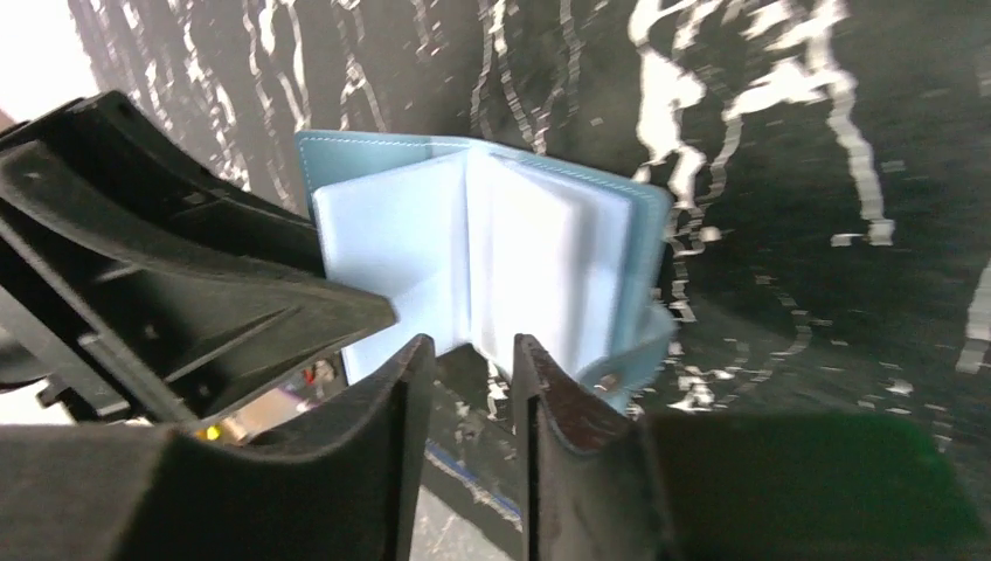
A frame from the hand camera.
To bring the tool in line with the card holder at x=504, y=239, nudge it right.
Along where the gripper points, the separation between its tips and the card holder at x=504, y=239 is 7 cm.
